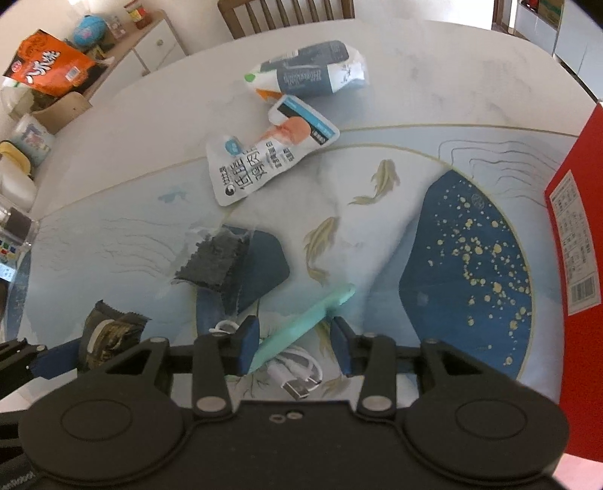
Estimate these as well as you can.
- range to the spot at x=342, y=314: 17 centimetres
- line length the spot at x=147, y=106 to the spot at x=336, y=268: 38 centimetres
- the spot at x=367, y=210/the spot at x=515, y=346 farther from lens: The spot at x=367, y=210
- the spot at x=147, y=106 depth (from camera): 34 centimetres
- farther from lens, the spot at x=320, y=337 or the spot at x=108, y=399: The spot at x=320, y=337
